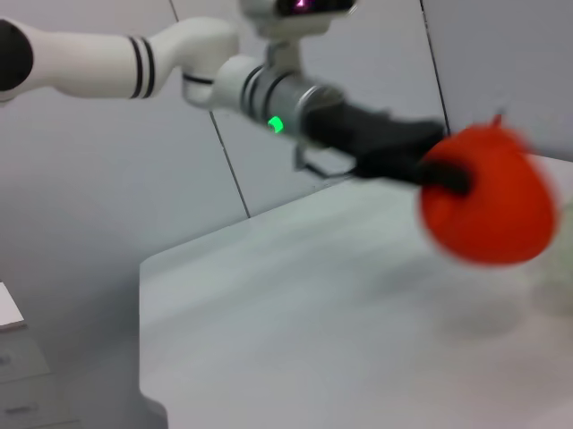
I want the one farther from the camera, the surface at (27, 305) or the surface at (161, 290). Return JSON.
=> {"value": "surface at (27, 305)"}
Which is the more distant of the surface at (87, 314) and the surface at (286, 290)? Return JSON.
=> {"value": "surface at (87, 314)"}
Taking depth into account, what's the distance between the surface at (161, 290) and the surface at (431, 279) (mm)? No need to be exact. Return JSON.
=> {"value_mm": 366}
Between the surface at (27, 305) and the surface at (139, 409), how far is it (mm)? No need to be exact. Return JSON.
=> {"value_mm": 265}
How far back from the lens is the surface at (139, 409) (mm)? No need to be exact. Return JSON.
=> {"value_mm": 949}
I need to know: is the surface at (560, 301) over 300 millimeters from the camera? Return JSON.
=> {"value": true}
how far apart the surface at (286, 290) and the surface at (560, 301)
[mm] No need to be exact. Return JSON.
=> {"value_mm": 279}
Estimate the camera's range to the surface at (431, 279). [mm] No need to be exact. Return JSON.
=> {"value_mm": 542}
